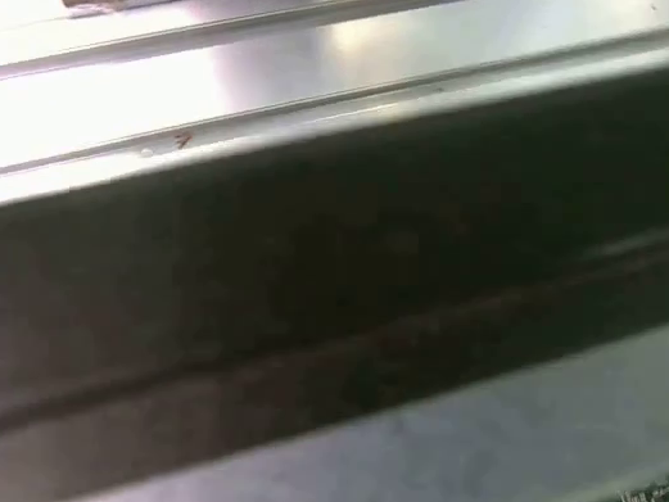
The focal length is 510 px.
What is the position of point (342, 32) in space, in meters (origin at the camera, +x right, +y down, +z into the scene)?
(0.003, -0.089, 0.211)

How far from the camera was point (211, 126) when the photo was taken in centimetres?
19.6

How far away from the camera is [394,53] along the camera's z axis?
0.214 meters

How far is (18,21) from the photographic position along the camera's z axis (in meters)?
0.188

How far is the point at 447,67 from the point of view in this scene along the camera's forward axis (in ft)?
0.711

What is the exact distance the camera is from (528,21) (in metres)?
0.226

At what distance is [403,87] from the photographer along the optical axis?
0.695 feet

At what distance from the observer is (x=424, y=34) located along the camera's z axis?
0.218m

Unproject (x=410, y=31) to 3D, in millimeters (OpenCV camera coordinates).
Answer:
(31, -92, 217)

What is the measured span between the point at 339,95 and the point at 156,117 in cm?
7.2

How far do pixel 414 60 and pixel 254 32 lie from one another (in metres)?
0.066

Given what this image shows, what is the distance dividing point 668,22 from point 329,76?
0.157 metres

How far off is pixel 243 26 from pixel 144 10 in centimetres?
3.9

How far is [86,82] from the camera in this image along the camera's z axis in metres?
0.191

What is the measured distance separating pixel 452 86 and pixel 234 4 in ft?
0.311

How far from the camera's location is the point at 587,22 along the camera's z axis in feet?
0.753

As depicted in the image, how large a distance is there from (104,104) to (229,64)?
0.050m

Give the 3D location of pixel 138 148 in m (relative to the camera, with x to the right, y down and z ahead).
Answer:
(-0.074, -0.039, 0.190)
